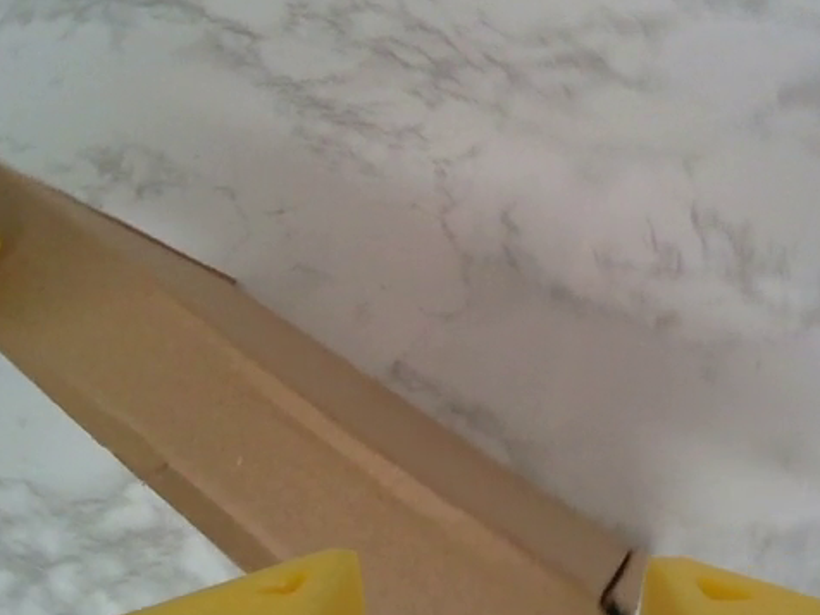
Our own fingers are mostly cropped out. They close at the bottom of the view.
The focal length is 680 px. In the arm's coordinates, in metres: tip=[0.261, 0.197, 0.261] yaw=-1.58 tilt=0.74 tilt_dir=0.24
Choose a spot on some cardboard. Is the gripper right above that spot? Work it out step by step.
Cardboard: at (502, 596)
Spot straight below the gripper: (578, 558)
Error right in the picture ≈ -0.020 m
Error up in the picture ≈ -0.010 m
Picture right, in the arm's axes = (cos(yaw), sin(yaw)) = (cos(-1.58), sin(-1.58)) = (-0.009, -1.000)
Picture up, in the arm's axes = (-sin(yaw), cos(yaw)) = (1.000, -0.009)
Move = error right × picture right + error up × picture up = -0.020 × (-0.009, -1.000) + (-0.010) × (1.000, -0.009) = (-0.010, 0.020) m
Target = tip + move = (0.261, 0.197) + (-0.010, 0.020) = (0.251, 0.217) m
Distance to move = √((-0.010)² + 0.020²) = 0.022 m
Lined up (within 0.02 m)? 0.022 ≥ 0.02, so no
